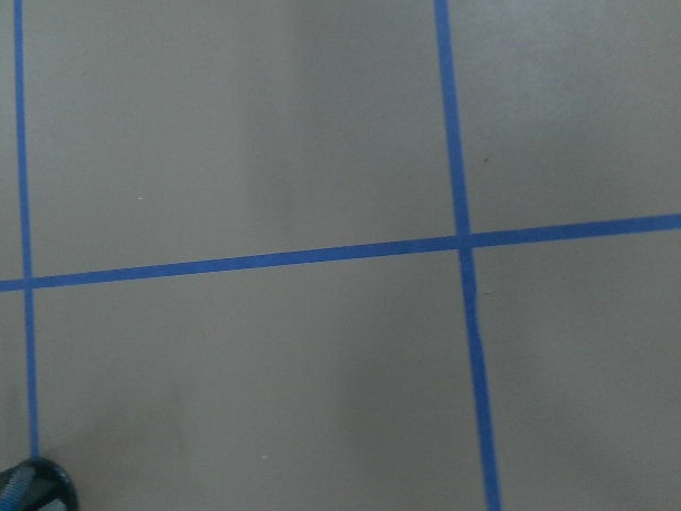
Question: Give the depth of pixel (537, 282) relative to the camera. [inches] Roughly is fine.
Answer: roughly 14 in

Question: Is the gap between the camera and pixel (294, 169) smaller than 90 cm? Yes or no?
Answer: yes

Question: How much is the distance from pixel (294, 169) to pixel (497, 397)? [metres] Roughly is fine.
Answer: roughly 0.23 m

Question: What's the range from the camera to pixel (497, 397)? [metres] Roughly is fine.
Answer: roughly 0.36 m

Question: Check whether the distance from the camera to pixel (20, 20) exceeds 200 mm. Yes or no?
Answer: yes

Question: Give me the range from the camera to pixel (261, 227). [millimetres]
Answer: roughly 413 mm

